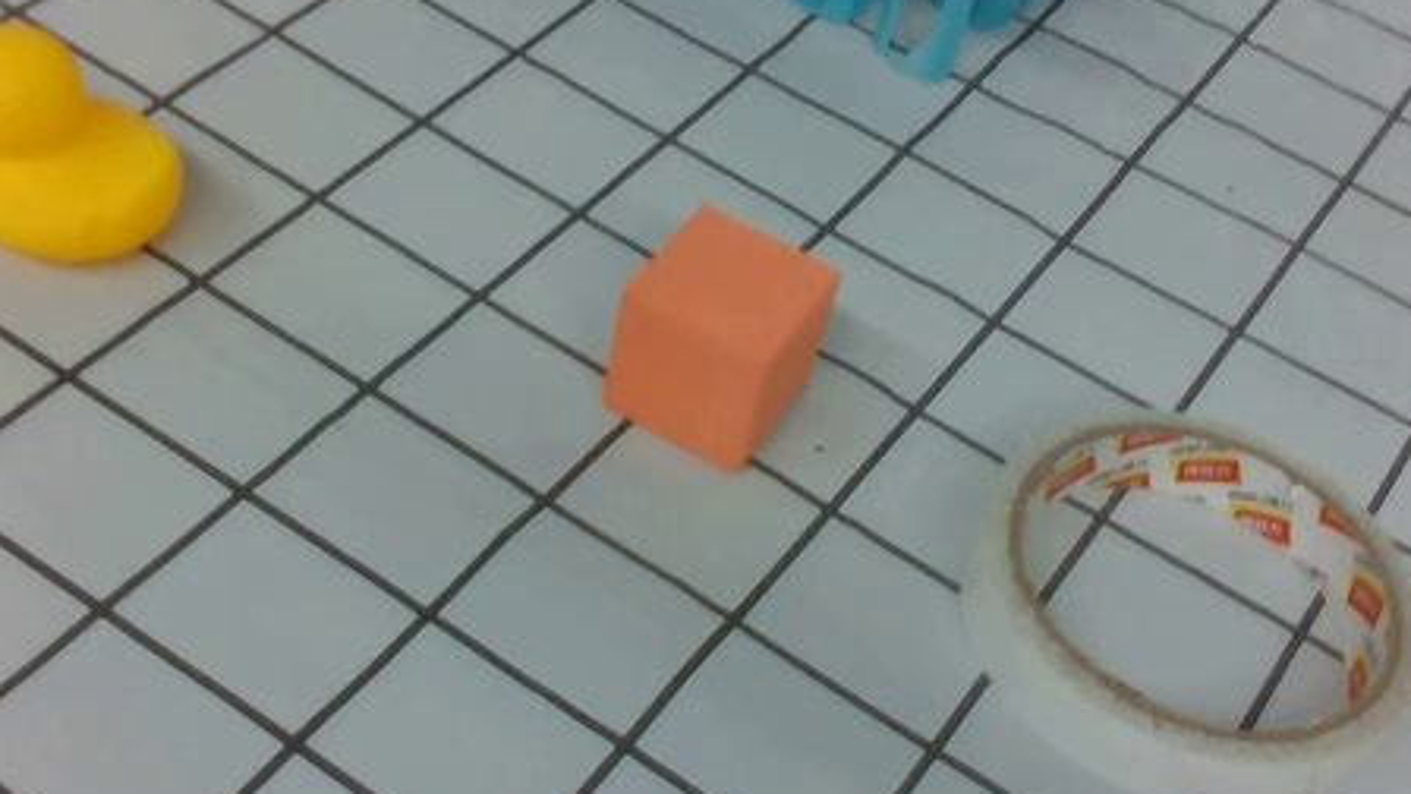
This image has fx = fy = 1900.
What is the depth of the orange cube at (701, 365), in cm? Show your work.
True size ≈ 5.1 cm
Edge pixels: (665, 438), (768, 233)
Size in the image = sqrt((768 - 665)^2 + (438 - 233)^2) = 229 px
Depth = focal length * true size / size in the image = 1900 * 5.1 / 229 = 42.3 cm
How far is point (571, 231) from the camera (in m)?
0.466
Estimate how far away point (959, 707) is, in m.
0.394
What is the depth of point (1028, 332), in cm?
46.8
